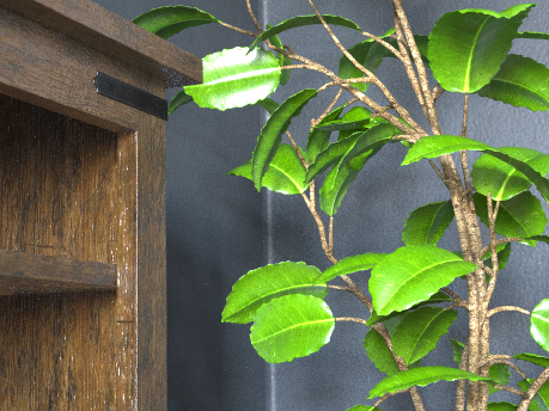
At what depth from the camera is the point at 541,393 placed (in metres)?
1.78

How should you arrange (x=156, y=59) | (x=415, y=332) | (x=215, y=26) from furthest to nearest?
1. (x=215, y=26)
2. (x=415, y=332)
3. (x=156, y=59)

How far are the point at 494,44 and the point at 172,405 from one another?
3.91 ft

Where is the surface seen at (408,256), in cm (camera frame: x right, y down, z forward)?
(20, 7, 157)

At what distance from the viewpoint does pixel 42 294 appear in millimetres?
1636

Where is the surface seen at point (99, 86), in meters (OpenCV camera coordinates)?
(-0.24, -0.16, 1.45)

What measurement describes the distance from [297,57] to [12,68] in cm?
76

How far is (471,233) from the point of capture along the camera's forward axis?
5.75ft

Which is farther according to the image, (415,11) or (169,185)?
(415,11)

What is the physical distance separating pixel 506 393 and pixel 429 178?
59cm

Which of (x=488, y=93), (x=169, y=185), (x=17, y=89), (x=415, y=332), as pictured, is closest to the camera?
(x=17, y=89)

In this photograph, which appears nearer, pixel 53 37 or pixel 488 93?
pixel 53 37

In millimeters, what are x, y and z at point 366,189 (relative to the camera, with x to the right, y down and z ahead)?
(254, -45, 2928)

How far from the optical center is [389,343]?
1842mm

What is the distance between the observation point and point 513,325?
107 inches

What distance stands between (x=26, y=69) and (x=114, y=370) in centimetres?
50

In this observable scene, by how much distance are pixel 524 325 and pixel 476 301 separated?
3.61 ft

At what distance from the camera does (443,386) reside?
9.13 ft

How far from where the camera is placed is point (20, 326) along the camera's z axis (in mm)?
1644

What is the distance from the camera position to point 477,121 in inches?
111

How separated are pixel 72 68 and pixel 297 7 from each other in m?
1.76

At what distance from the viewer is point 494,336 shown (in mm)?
2747

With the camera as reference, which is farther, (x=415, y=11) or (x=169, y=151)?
(x=415, y=11)
